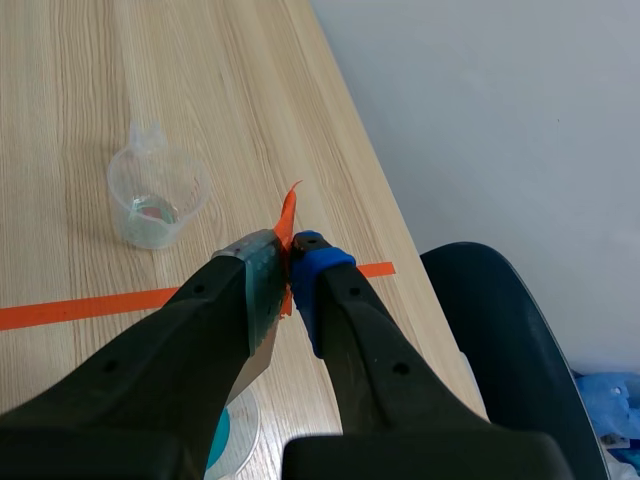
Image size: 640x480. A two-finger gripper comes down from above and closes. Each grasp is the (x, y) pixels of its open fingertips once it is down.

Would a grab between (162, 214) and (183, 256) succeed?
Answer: Yes

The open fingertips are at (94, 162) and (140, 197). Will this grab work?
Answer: Yes

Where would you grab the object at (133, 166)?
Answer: [[168, 219], [196, 239]]

